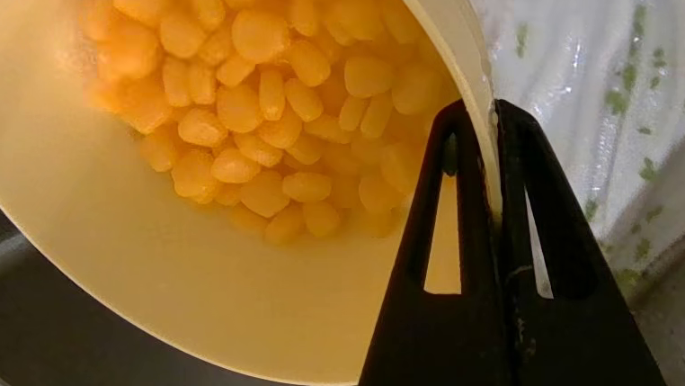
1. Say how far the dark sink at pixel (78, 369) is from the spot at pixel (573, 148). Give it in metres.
~0.36 metres
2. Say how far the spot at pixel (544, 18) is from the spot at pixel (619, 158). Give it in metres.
~0.11 metres
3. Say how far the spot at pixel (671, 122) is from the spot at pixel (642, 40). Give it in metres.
~0.06 metres
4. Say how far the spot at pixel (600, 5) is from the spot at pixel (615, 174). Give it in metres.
~0.11 metres
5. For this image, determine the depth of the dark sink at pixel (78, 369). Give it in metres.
Looks like 0.43 metres.
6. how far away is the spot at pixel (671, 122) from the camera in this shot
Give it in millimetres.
Maybe 342 millimetres.
